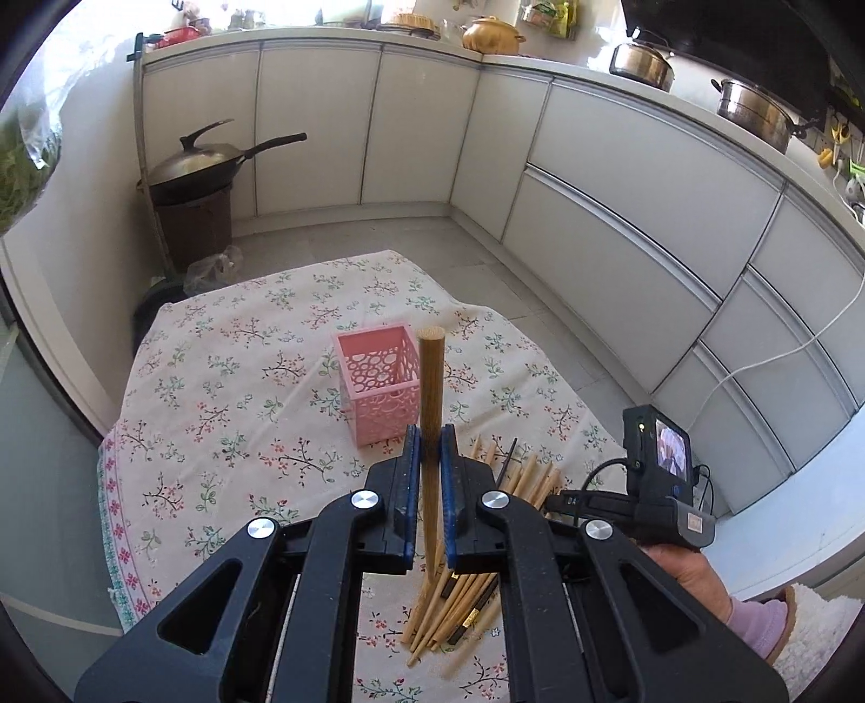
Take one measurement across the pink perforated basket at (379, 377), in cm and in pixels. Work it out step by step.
Actual size: about 11.5 cm
Opposite edges: (374, 328), (386, 438)
Size in pixels = sqrt((386 - 374)^2 + (438 - 328)^2) = 111 px
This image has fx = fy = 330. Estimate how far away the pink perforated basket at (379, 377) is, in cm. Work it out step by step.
Distance = focal length * actual size / size in pixels = 330 * 11.5 / 111 = 34.2 cm
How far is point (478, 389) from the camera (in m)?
0.42
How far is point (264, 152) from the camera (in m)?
0.87
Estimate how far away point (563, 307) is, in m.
1.01
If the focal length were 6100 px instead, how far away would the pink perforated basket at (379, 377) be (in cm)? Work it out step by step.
Distance = focal length * actual size / size in pixels = 6100 * 11.5 / 111 = 632.0 cm
